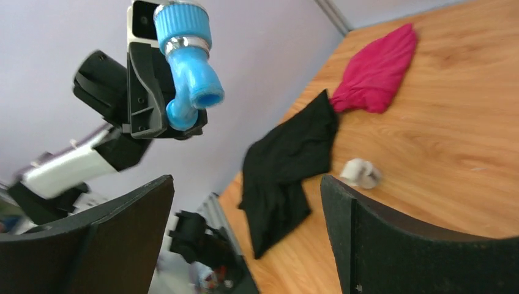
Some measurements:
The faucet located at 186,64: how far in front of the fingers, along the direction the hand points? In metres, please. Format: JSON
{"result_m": 0.062}
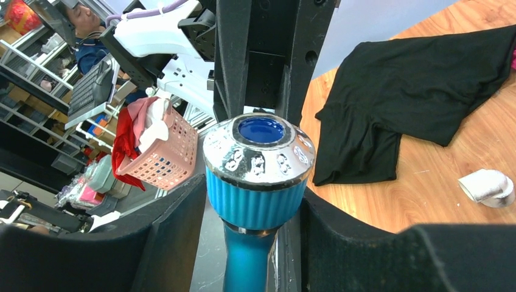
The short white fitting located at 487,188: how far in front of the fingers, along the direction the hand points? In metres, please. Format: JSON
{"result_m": 0.081}
